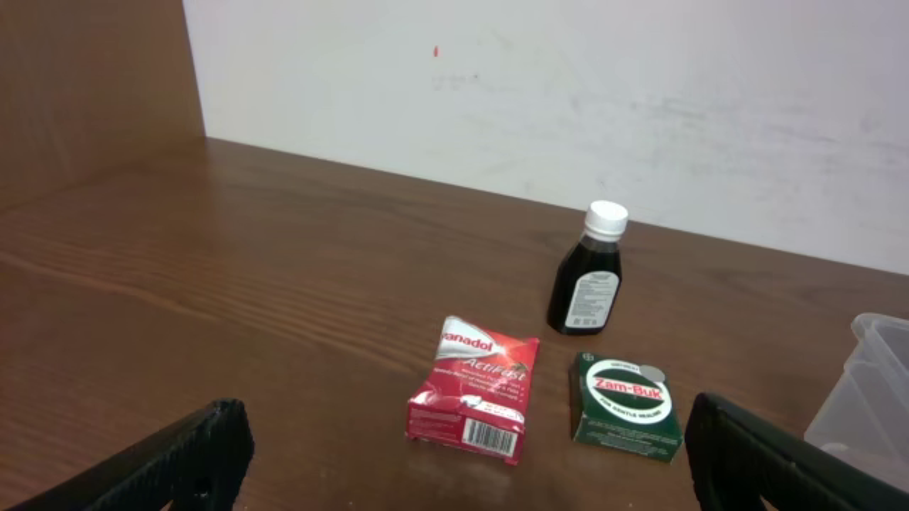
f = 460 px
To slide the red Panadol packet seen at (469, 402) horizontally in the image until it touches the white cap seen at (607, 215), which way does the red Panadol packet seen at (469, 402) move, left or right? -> right
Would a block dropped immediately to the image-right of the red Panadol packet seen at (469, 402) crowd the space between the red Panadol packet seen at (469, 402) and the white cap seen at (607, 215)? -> yes
